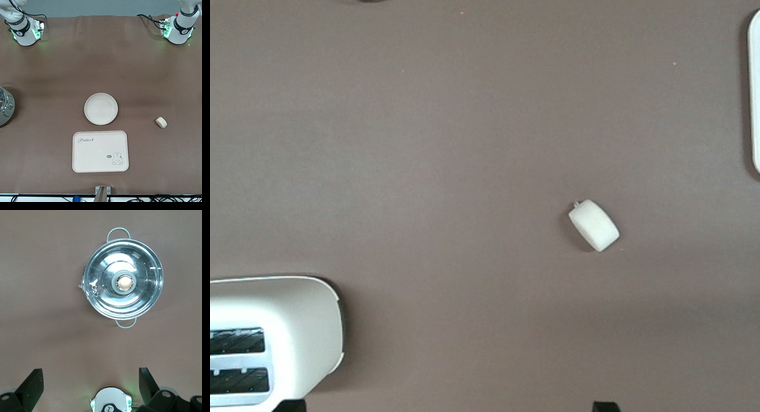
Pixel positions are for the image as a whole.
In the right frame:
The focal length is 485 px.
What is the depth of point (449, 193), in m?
0.627
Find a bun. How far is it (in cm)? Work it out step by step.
Position in the image: (593, 224)
Edge pixels: (575, 202), (610, 244)
Span in the image = √((610 − 575)² + (244 − 202)²) = 55 px
Actual span ≈ 6.8 cm
Depth = focal length × actual span ÷ span in the image = 485 × 6.8 ÷ 55 = 60.0 cm
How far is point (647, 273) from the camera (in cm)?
62.9
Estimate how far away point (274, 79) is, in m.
0.622
